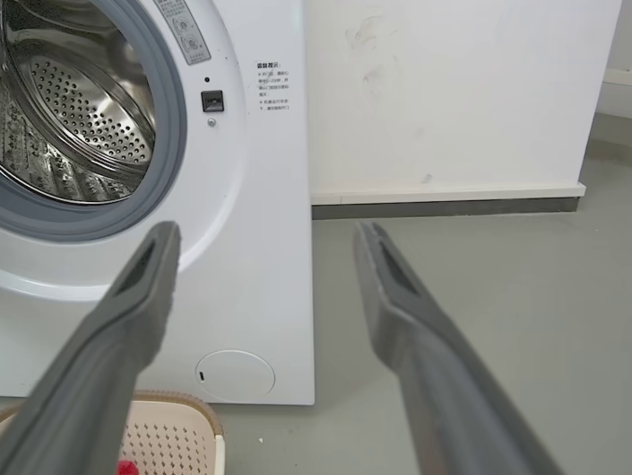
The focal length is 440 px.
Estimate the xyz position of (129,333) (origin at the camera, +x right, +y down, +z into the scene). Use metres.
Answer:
(-0.035, 0.018, 0.079)

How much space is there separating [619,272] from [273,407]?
0.762 m

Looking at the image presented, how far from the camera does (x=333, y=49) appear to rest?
95.1 centimetres

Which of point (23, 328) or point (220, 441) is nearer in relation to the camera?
point (220, 441)

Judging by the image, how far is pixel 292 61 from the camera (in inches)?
15.97

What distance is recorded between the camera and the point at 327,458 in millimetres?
637

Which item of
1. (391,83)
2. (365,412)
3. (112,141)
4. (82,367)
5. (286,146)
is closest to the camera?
(82,367)

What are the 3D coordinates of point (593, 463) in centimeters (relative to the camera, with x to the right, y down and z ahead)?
(36.3, 29.7, 63.8)

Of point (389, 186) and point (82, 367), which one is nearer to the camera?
point (82, 367)

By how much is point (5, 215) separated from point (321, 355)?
0.535m

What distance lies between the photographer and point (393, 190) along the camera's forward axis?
44.65 inches

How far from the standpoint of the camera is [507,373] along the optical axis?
759 millimetres

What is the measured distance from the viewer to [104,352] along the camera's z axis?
0.242 feet

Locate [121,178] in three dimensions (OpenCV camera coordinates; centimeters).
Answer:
(-37.2, -11.2, 80.3)

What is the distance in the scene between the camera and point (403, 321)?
0.284 ft

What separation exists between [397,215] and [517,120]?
34.8 centimetres

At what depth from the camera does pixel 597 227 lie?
1.131 meters

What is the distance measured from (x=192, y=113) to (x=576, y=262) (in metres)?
0.901

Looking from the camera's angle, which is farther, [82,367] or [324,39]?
[324,39]

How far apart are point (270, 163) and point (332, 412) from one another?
0.421 meters

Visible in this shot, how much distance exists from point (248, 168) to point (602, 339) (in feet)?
2.336

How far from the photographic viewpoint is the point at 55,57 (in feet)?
2.433

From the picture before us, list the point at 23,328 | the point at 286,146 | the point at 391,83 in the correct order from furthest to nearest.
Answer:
1. the point at 391,83
2. the point at 23,328
3. the point at 286,146
